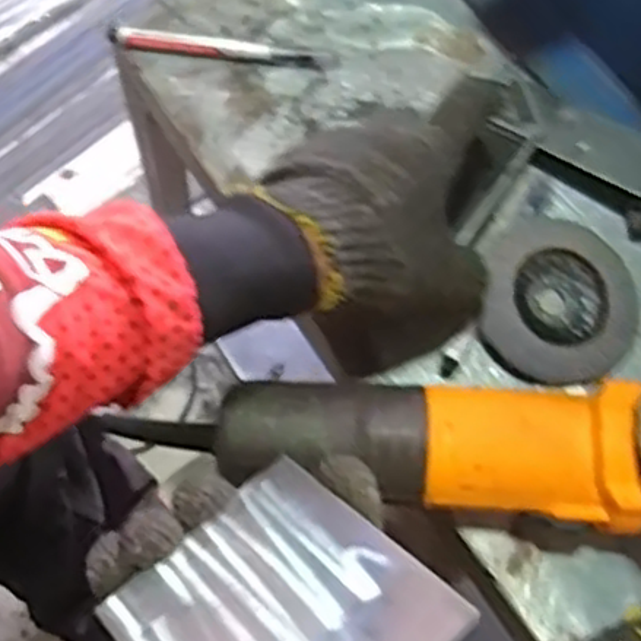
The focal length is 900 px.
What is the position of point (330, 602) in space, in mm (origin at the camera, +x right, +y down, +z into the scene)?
(3, 103, 335)

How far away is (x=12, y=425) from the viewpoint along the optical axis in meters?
0.325

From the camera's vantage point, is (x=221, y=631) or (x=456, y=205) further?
(x=456, y=205)

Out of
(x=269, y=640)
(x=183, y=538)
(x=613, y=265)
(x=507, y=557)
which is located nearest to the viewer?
(x=269, y=640)

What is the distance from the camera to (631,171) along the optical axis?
53.7cm

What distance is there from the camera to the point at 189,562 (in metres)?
0.364

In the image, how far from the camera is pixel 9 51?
1.165 meters

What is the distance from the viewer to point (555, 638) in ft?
1.516

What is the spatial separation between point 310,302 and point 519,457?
124mm

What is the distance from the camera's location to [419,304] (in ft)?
1.415

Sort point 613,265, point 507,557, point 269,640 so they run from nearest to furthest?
1. point 269,640
2. point 507,557
3. point 613,265

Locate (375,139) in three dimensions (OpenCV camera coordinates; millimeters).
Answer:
(27, -90, 441)

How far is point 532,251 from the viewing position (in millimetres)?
511

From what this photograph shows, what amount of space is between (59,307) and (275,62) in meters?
0.296

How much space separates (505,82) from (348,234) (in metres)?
0.213

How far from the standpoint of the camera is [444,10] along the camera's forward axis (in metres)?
0.593

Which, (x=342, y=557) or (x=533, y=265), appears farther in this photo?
(x=533, y=265)

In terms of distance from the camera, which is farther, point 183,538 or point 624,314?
point 624,314

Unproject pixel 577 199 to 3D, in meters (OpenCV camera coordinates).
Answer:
(0.151, -0.072, 0.537)

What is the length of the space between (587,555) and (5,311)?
1.065 ft

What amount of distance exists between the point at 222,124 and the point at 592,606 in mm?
342

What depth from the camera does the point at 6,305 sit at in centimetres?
30.8

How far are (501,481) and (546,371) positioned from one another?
88 millimetres
